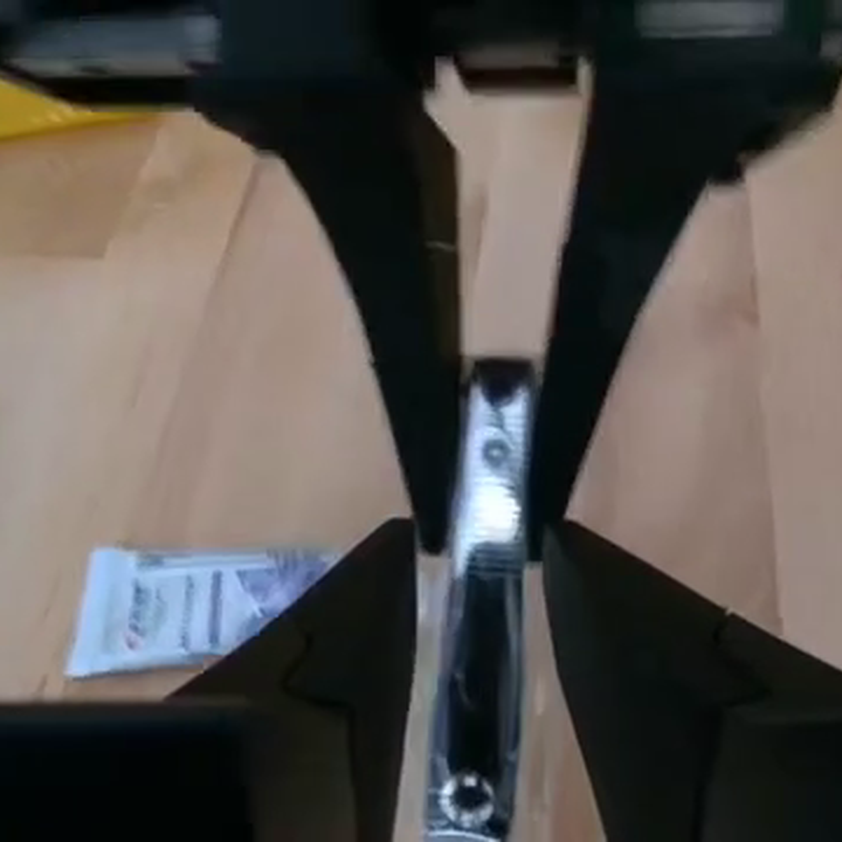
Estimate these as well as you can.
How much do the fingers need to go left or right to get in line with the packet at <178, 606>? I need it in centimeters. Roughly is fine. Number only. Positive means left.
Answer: 7
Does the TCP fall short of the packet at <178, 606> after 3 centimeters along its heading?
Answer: Yep
